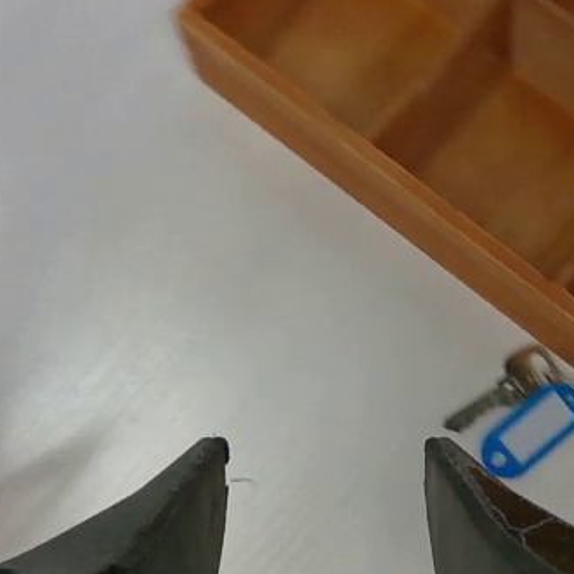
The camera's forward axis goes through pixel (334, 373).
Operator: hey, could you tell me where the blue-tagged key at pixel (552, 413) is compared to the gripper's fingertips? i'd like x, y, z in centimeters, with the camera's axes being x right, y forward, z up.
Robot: (9.1, 12.6, 0.0)
